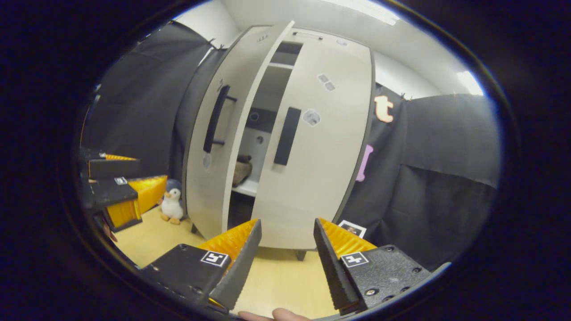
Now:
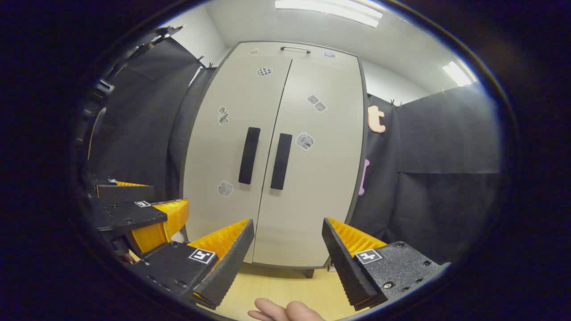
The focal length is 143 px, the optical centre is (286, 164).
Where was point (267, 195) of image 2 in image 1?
[270, 171]
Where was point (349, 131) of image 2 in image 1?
[355, 114]
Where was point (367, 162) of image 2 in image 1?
[370, 149]
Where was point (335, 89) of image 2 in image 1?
[344, 73]
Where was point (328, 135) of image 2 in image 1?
[334, 116]
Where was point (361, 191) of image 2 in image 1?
[360, 177]
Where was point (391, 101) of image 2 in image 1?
[402, 95]
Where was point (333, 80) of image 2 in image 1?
[343, 64]
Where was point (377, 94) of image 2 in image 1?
[387, 85]
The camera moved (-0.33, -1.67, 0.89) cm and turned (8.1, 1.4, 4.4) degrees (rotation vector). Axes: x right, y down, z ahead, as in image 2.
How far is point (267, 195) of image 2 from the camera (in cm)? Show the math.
Match in image 1: (270, 171)
Lens distortion: too large to triangulate
Depth by eye ≈ 34.4 cm
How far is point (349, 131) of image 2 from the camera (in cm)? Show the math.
Match in image 1: (355, 114)
Lens distortion: too large to triangulate
Depth by eye ≈ 35.0 cm
